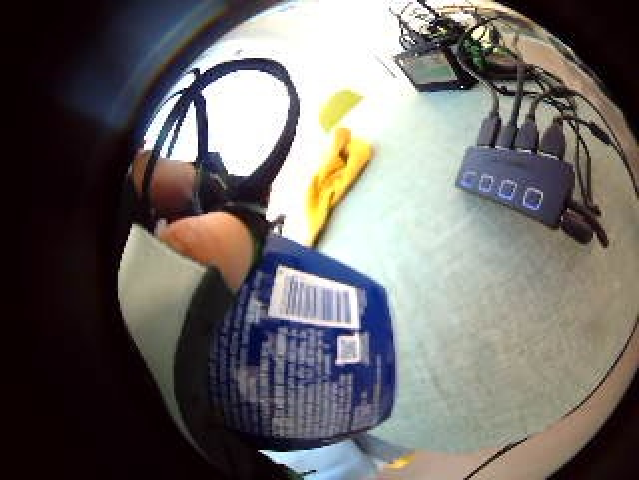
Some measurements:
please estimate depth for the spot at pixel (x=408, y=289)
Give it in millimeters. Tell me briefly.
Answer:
Approximately 148 mm.
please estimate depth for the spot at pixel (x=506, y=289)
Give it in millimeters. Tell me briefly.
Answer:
Approximately 90 mm.
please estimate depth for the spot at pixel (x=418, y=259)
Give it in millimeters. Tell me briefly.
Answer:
Approximately 151 mm.
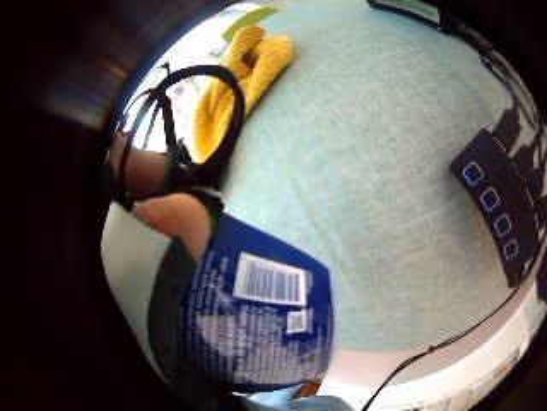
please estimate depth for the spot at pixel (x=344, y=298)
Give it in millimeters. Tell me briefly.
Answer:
Approximately 124 mm.
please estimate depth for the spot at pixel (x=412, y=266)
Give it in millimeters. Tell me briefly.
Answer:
Approximately 92 mm.
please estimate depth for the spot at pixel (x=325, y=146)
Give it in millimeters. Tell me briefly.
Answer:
Approximately 106 mm.
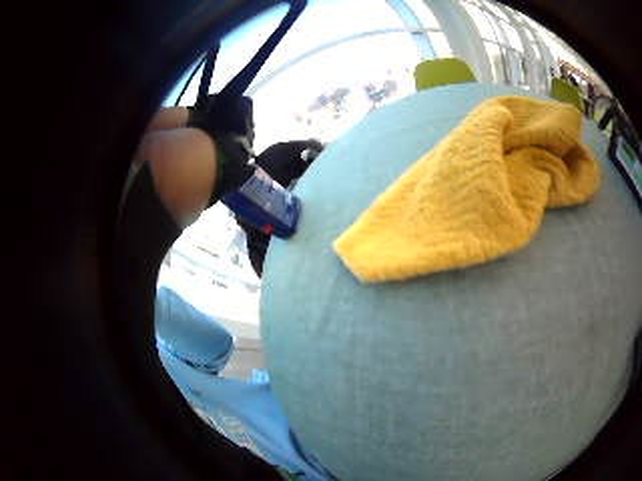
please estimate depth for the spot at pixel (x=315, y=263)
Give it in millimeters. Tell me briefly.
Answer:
Approximately 185 mm.
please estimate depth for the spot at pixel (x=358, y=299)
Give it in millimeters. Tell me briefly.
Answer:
Approximately 139 mm.
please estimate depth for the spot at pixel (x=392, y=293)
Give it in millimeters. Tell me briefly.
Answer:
Approximately 128 mm.
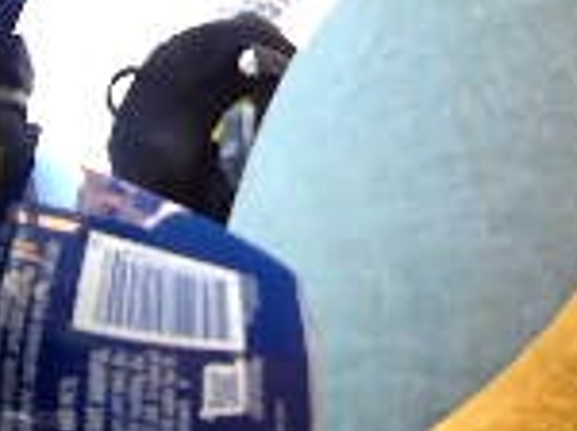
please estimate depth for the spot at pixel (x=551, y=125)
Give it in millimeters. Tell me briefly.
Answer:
Approximately 112 mm.
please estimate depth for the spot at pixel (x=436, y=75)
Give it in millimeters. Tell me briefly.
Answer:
Approximately 171 mm.
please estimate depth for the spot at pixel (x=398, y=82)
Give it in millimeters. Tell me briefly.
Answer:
Approximately 194 mm.
